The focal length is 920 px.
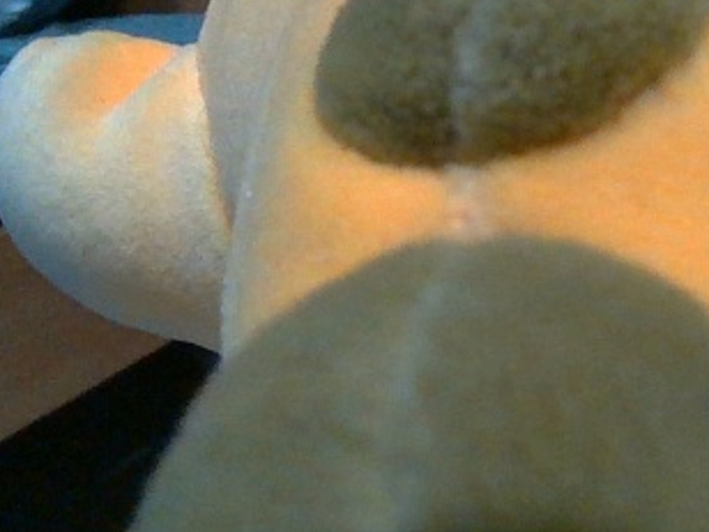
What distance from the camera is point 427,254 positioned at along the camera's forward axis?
67 millimetres

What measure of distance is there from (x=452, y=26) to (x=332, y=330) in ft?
0.08

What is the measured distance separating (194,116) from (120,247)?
0.81 inches

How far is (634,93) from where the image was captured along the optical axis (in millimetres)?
66

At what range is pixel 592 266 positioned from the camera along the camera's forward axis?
0.06 meters

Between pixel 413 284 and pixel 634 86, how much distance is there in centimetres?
2.2

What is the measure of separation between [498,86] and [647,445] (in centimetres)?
2.7

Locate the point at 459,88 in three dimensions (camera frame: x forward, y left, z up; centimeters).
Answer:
(6.6, -0.8, 1.3)

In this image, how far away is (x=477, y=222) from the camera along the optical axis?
6.7 cm

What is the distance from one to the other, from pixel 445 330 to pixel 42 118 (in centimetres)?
8.8

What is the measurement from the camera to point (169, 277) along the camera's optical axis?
123mm

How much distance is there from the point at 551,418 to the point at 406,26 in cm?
3.1

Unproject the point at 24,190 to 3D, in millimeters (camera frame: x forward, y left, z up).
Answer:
(130, 44, 10)

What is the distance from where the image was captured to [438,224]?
68 millimetres

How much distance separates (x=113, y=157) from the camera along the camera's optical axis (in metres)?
0.12

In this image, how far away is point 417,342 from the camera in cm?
6.2

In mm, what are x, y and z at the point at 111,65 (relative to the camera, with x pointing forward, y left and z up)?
(136, 34, 29)

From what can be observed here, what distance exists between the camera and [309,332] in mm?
69
